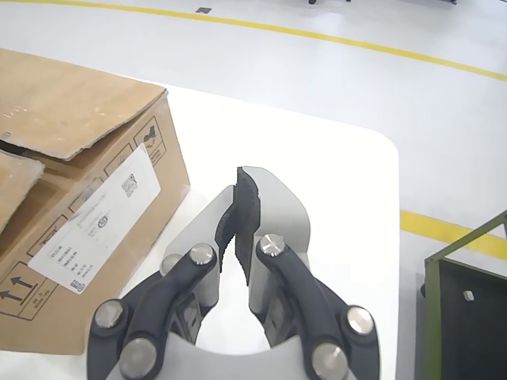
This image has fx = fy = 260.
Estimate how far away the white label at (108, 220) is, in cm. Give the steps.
Physical span ≈ 12.7 cm
Edges: (52, 280), (154, 171)
Apparent span = √((154 − 52)² + (280 − 171)²) = 149 px
Depth = focal length × physical span ÷ apparent span = 260 × 12.7 ÷ 149 = 22.2 cm
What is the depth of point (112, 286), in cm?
26.8
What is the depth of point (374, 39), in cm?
184.5
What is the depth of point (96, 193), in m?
0.200
